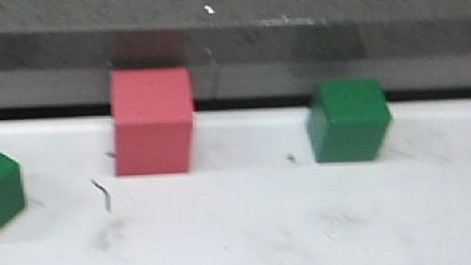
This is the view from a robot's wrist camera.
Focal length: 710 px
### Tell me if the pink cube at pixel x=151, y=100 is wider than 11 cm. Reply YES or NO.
NO.

